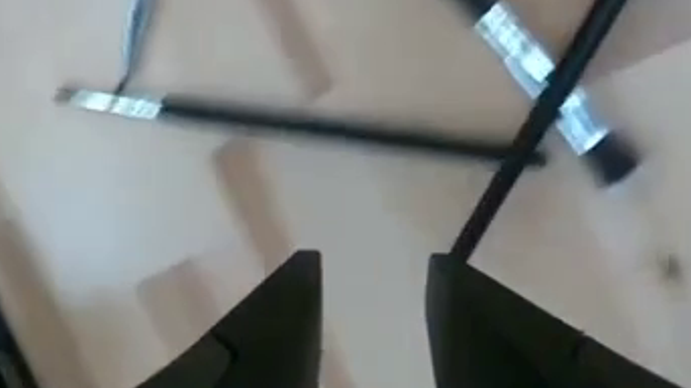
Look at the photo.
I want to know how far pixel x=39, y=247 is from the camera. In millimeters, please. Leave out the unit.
212

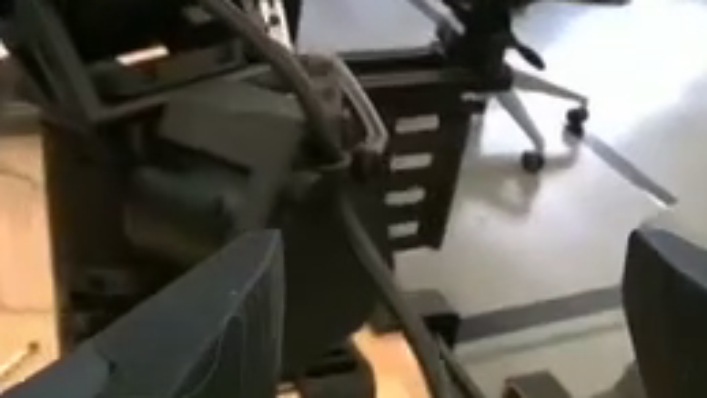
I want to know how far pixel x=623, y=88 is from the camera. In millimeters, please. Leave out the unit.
3019

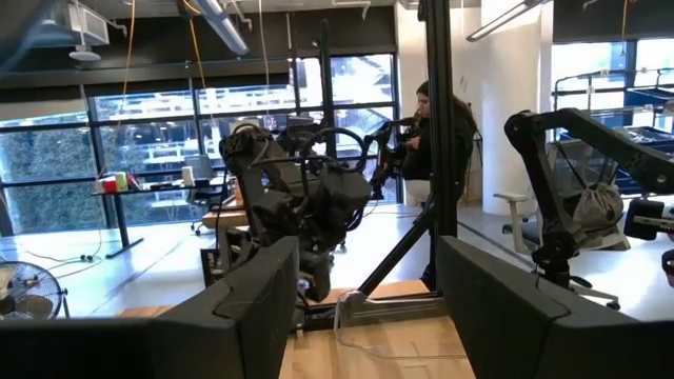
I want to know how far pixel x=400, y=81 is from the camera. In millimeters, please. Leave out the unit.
4448

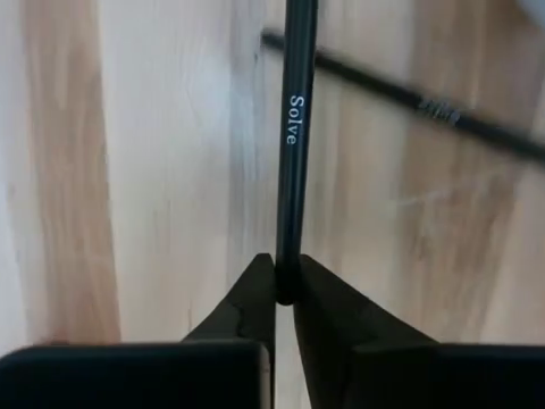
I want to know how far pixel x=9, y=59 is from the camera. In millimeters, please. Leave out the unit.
120

